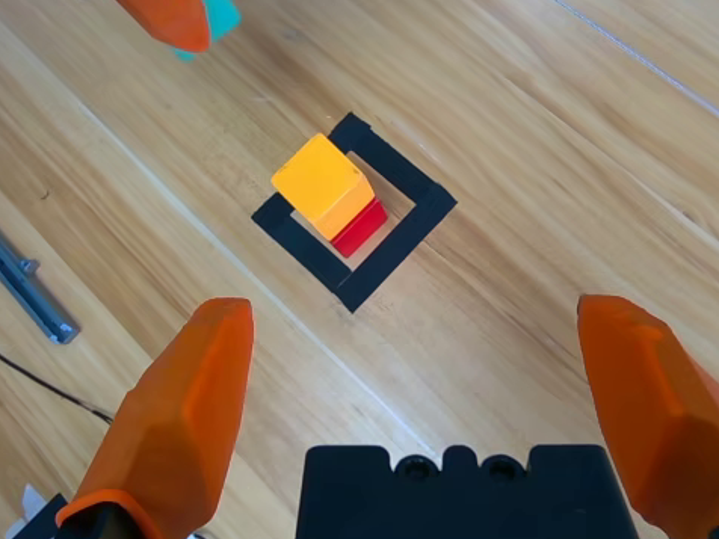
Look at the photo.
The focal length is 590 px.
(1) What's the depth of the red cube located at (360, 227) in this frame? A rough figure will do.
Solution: Approximately 0.37 m.
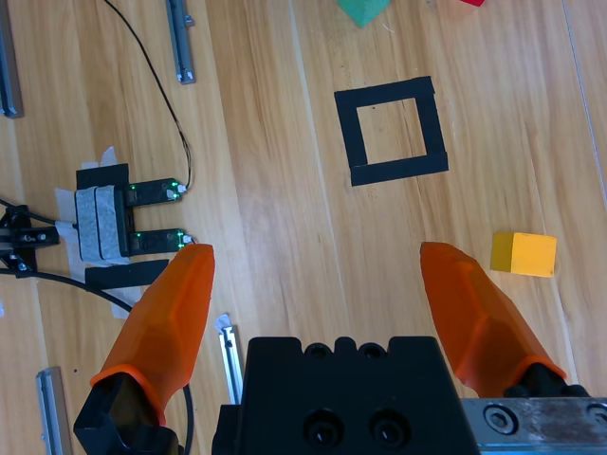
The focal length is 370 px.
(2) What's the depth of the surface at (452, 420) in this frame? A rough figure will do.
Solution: Approximately 0.07 m.
